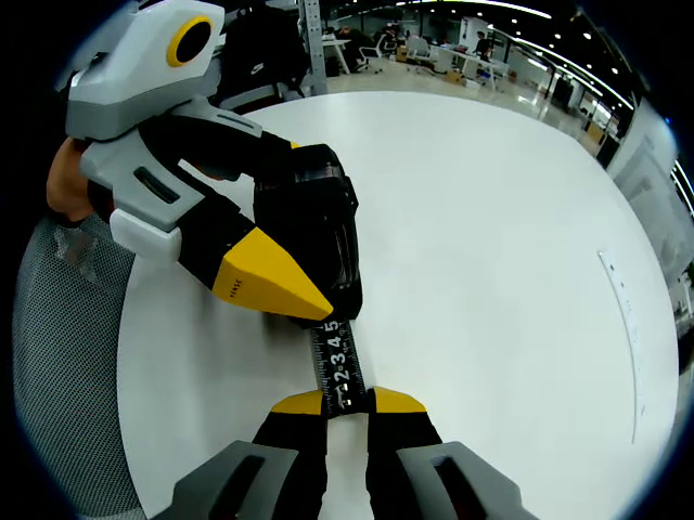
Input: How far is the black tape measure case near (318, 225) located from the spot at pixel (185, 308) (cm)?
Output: 14.2 centimeters
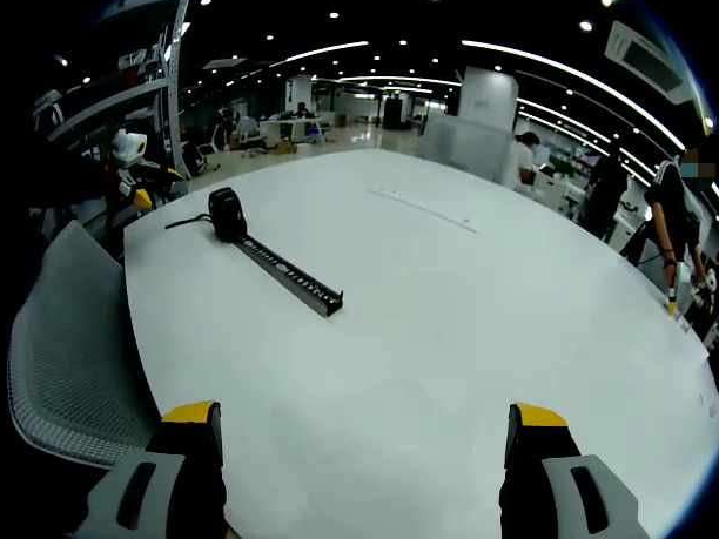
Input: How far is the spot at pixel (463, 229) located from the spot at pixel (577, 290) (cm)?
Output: 27.8 centimeters
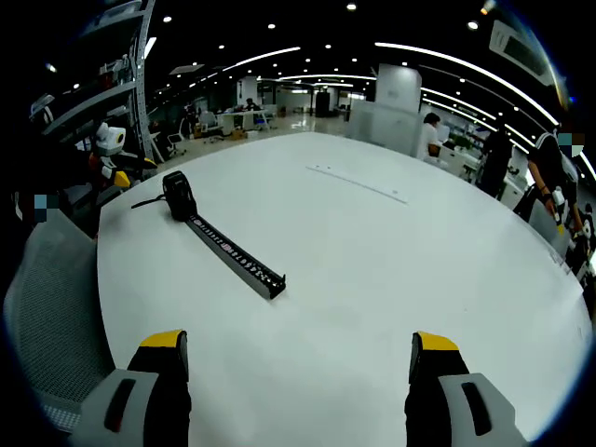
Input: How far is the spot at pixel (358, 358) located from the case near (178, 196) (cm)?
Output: 36.7 centimeters
